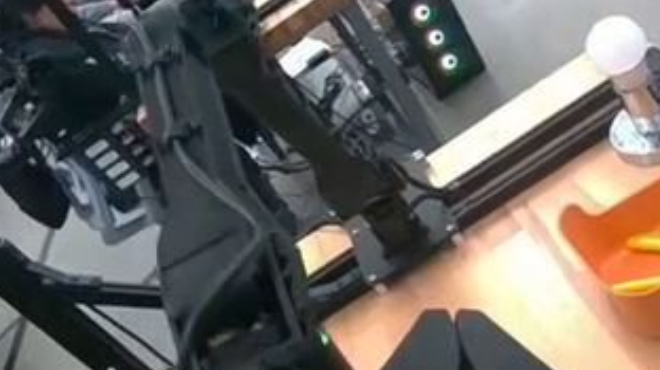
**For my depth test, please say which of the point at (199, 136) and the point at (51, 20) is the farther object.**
The farther one is the point at (51, 20).

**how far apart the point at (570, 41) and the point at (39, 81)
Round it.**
That's roughly 199 cm.

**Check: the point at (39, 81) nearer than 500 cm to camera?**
Yes

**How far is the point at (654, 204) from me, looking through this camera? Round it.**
About 62 cm.

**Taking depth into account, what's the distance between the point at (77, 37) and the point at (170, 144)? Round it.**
Close to 190 cm.

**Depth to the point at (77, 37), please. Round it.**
It's 219 cm away.

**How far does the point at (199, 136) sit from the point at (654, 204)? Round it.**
It comes to 43 cm.

